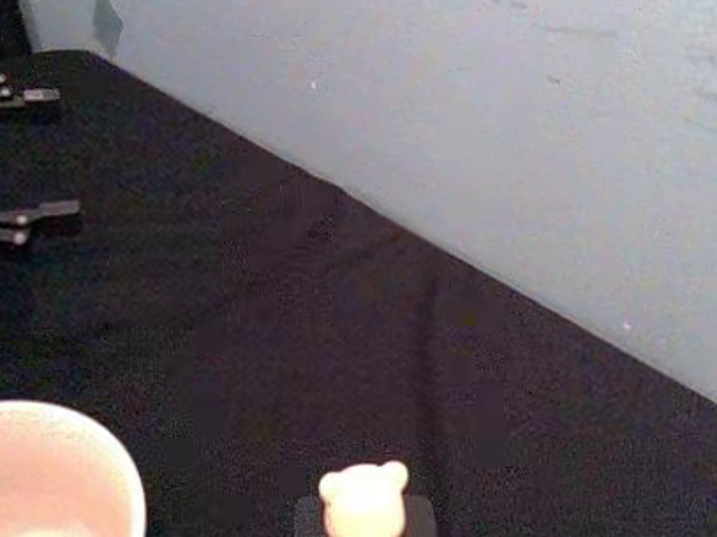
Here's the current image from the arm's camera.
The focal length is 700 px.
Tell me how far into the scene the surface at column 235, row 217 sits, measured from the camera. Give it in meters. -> Approximately 0.532 m
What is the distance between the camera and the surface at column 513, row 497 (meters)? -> Approximately 0.340 m
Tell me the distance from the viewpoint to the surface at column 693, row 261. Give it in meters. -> Approximately 0.386 m
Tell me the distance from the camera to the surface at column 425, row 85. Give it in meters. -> Approximately 0.473 m
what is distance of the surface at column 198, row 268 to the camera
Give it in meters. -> Approximately 0.479 m
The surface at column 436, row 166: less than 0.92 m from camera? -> Yes
